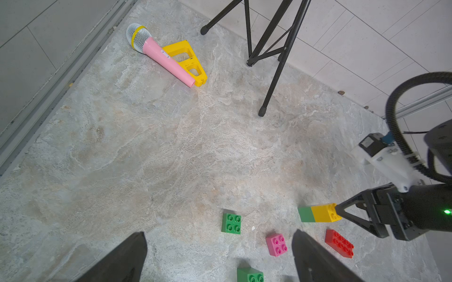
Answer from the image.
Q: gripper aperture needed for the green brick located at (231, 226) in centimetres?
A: 3.6
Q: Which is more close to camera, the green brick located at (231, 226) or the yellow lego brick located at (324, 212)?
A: green brick
